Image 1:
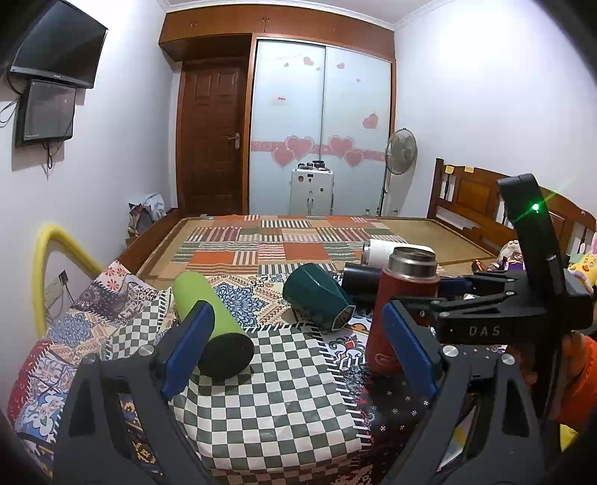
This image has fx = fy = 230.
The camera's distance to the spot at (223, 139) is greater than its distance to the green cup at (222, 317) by 223 centimeters.
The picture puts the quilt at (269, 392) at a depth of 20 centimeters.
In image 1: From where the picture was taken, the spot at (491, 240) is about 109 centimeters away.
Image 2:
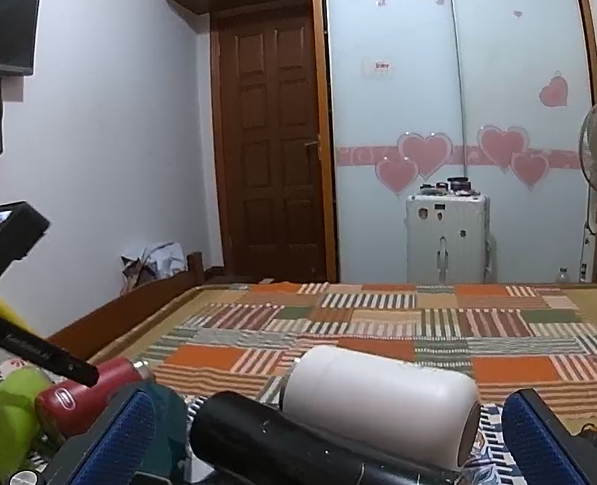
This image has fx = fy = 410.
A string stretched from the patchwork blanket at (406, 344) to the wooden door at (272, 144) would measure 218 centimeters.
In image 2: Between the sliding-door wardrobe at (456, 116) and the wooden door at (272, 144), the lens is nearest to the sliding-door wardrobe.
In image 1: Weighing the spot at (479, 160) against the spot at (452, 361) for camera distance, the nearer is the spot at (452, 361).
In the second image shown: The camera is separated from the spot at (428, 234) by 177 centimeters.
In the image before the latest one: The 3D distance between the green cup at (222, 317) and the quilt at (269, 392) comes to 10 centimeters.
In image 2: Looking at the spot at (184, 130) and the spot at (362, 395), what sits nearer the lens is the spot at (362, 395).
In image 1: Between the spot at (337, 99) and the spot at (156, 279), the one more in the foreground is the spot at (156, 279).
